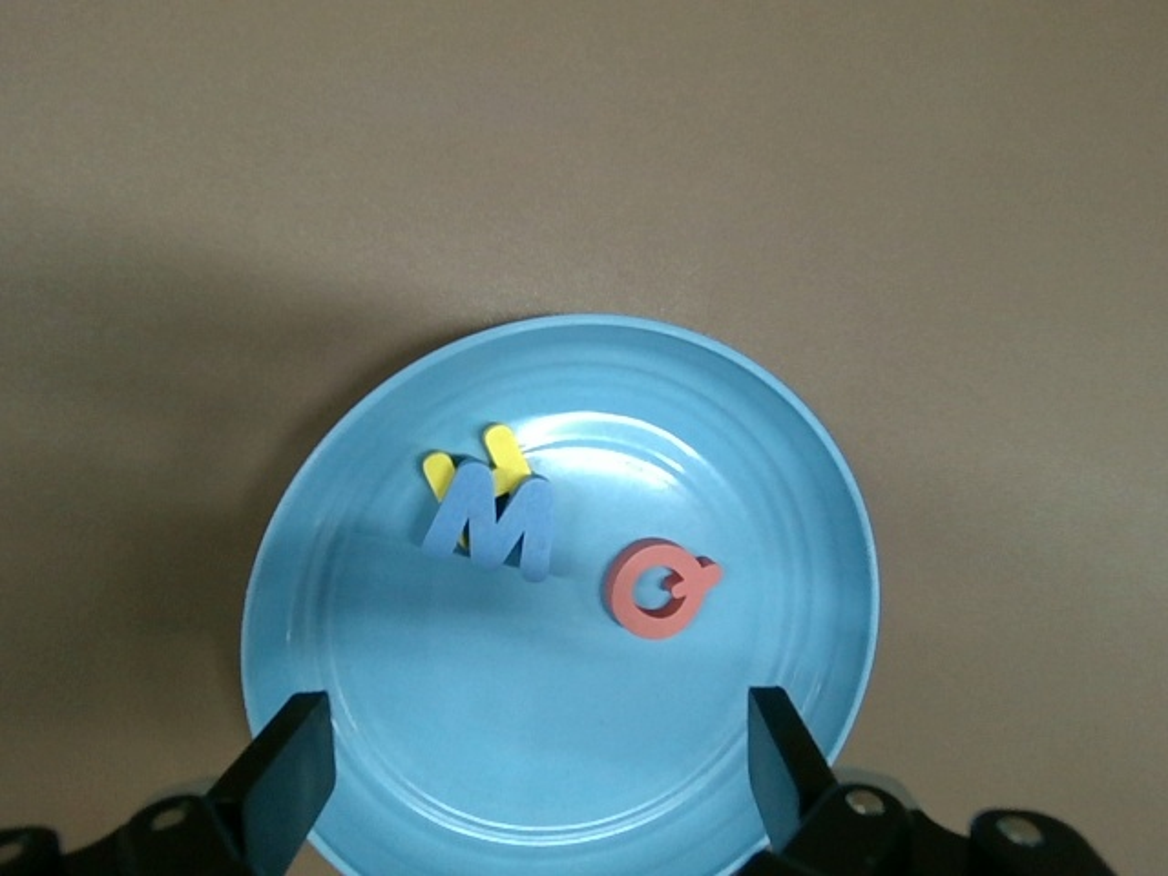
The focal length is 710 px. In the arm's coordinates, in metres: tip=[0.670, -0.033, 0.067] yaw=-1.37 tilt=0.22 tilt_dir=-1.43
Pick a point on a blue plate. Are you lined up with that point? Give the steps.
Blue plate: pixel (521, 738)
Spot straight below the gripper: (509, 601)
Offset right in the picture ~ 0.003 m
Offset up in the picture ~ -0.047 m
Picture right, in the arm's axes = (cos(yaw), sin(yaw)) = (cos(-1.37), sin(-1.37)) = (0.199, -0.980)
Picture up, in the arm's axes = (-sin(yaw), cos(yaw)) = (0.980, 0.199)
Move = offset right * picture right + offset up * picture up = 0.003 * (0.199, -0.980) + (-0.047) * (0.980, 0.199) = (-0.045, -0.012) m
Target = tip + move = (0.670, -0.033) + (-0.045, -0.012) = (0.625, -0.045) m
Length of the move = sqrt((-0.045)**2 + (-0.012)**2) = 0.047 m
Lined up (within 0.02 m)? 0.047 >= 0.02, so no
